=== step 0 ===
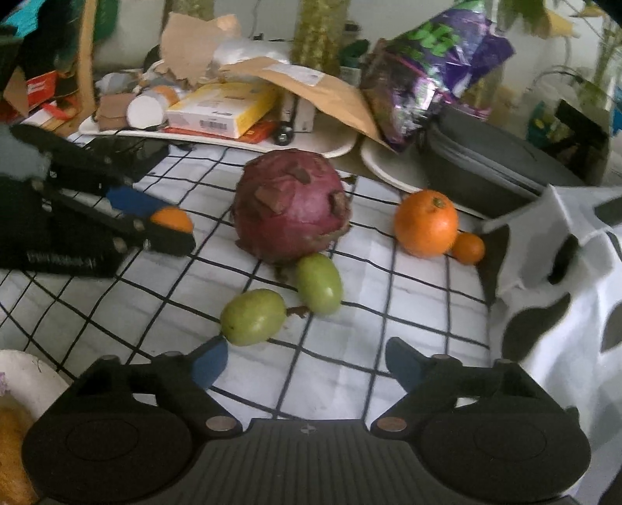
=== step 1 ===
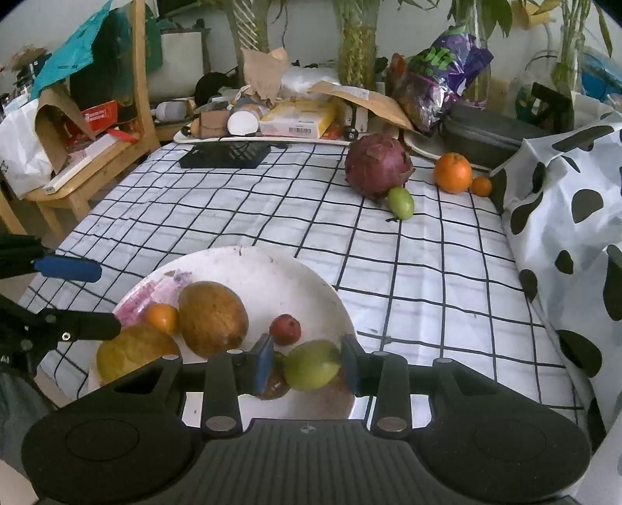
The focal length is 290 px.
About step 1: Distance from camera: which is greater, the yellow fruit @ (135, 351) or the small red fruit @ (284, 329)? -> the small red fruit
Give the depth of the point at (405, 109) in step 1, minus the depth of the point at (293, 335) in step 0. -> 24.5 cm
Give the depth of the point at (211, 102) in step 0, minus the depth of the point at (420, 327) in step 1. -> 8.5 cm
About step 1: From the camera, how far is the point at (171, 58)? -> 74.7 cm
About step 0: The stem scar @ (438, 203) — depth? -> 19.1 cm
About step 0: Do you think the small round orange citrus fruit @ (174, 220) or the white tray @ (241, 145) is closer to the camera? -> the small round orange citrus fruit
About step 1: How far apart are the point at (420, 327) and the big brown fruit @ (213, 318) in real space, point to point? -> 15.6 cm
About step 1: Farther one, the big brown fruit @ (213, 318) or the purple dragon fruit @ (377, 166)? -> the purple dragon fruit
